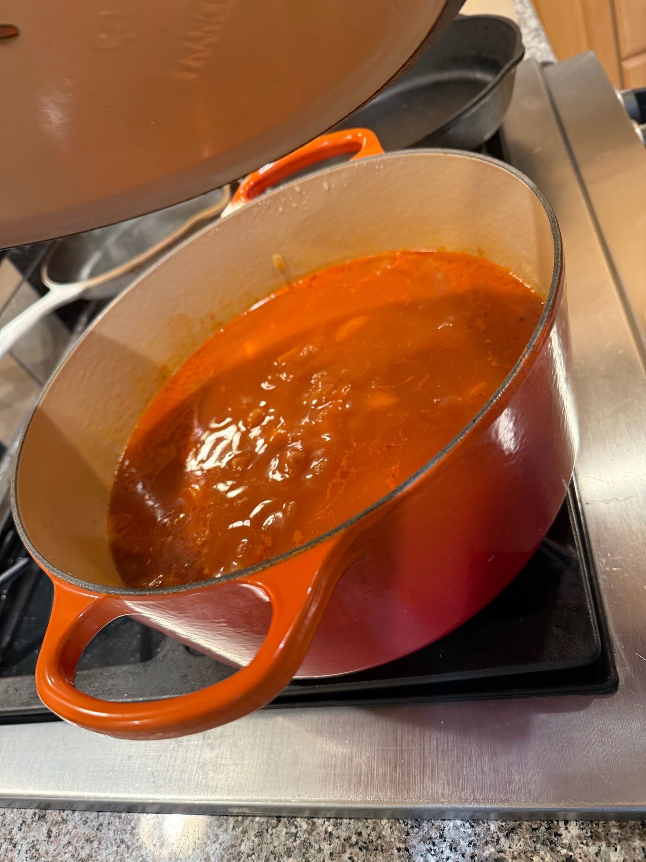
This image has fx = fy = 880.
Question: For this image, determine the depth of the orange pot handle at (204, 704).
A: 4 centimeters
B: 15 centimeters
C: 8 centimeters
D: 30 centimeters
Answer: D

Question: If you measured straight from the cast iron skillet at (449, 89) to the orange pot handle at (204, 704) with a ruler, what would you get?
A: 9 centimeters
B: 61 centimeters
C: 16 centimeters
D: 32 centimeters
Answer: B

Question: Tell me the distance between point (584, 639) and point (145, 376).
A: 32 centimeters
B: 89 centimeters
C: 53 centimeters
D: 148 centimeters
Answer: A

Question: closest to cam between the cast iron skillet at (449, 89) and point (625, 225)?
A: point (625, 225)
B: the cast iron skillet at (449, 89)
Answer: A

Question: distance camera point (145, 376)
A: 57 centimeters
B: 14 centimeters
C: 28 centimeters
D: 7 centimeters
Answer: A

